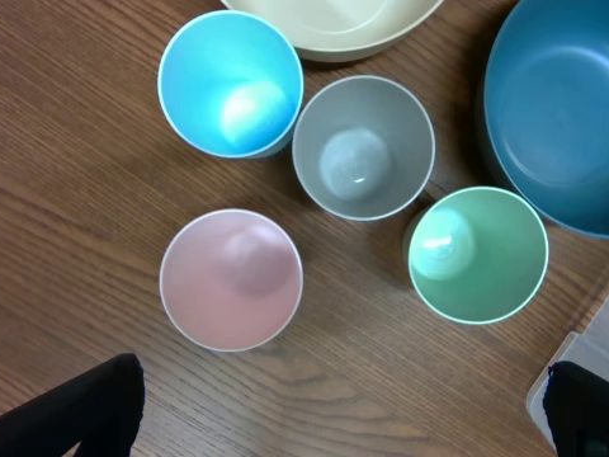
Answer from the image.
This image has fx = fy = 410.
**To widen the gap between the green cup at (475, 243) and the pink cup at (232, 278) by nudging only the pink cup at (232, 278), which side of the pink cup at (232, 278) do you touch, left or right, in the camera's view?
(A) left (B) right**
(B)

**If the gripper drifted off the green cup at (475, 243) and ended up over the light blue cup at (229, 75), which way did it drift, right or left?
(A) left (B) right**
(A)

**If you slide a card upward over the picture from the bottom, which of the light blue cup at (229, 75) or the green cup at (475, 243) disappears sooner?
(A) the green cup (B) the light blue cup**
(A)

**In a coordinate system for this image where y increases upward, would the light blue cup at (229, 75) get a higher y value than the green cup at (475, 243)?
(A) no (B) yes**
(B)

